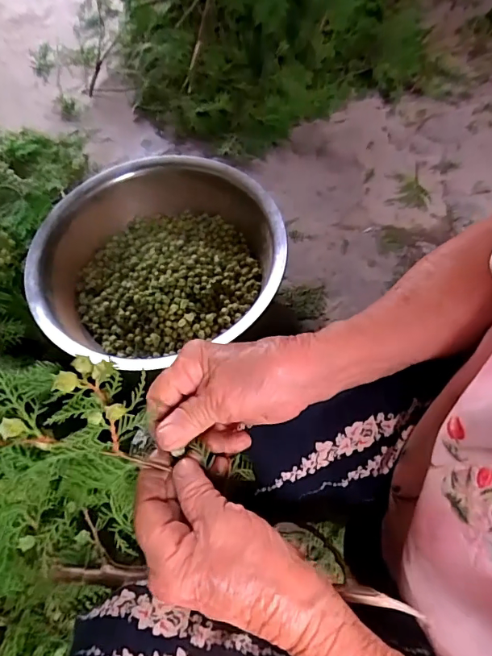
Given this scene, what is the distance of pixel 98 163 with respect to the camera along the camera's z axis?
1.09 metres

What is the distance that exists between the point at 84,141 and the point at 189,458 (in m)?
1.05

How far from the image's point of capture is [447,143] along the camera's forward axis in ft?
3.44

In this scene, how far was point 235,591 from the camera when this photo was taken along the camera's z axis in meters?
0.23

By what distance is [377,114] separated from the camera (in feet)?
3.62

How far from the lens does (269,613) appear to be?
0.23 metres

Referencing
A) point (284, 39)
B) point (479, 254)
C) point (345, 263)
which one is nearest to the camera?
point (479, 254)

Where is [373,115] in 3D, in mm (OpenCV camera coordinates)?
(313, -521, 1100)

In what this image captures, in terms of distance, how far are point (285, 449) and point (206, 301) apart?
52.5cm

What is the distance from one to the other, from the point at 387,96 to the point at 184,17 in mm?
524

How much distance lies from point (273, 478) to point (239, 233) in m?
0.66

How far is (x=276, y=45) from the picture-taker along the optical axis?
3.449ft

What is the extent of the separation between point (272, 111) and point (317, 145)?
0.14m

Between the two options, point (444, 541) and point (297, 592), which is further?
point (444, 541)

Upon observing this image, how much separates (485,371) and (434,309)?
52 millimetres

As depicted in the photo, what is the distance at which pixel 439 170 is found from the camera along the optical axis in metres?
1.01

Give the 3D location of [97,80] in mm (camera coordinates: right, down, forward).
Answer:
(-398, -662, 1202)

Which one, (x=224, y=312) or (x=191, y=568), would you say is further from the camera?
(x=224, y=312)

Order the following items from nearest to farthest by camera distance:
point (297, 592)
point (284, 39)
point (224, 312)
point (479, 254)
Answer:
point (297, 592) < point (479, 254) < point (224, 312) < point (284, 39)

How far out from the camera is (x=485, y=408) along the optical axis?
0.26 m

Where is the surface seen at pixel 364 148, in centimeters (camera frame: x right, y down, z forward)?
(27.6, -42.0, 105.0)

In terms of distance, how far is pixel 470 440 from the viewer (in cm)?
26.7

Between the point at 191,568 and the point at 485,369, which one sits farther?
the point at 485,369
